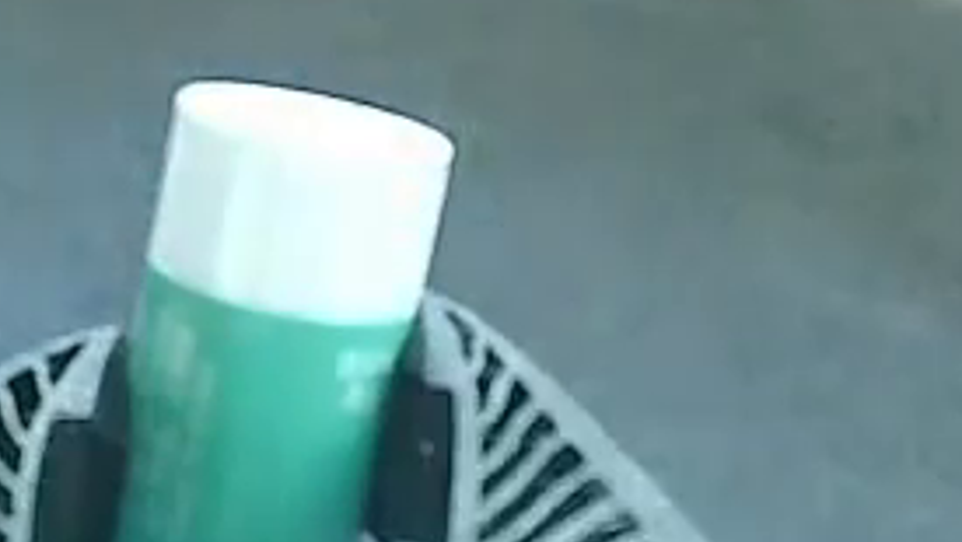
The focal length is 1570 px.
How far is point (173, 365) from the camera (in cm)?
11.9
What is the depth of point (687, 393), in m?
0.392
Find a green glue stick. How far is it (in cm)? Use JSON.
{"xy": [264, 414], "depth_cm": 11.7}
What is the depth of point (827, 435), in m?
0.378
